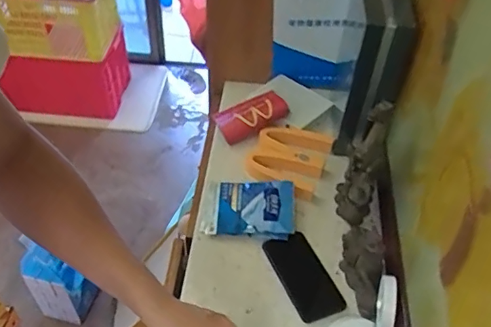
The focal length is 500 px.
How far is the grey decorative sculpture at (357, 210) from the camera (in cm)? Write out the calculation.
Edge pixels: (380, 102), (369, 320)
True size ≈ 33.9 cm
Apparent size = √((380 - 369)² + (320 - 102)²) = 218 px
Distance from the camera = focal length × true size / apparent size = 500 × 33.9 / 218 = 77.8 cm
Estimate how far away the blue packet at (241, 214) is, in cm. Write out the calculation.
Edge pixels: (200, 225), (295, 225)
True size ≈ 16.6 cm
Apparent size = 295 - 200 = 95 px
Distance from the camera = focal length × true size / apparent size = 500 × 16.6 / 95 = 87.4 cm
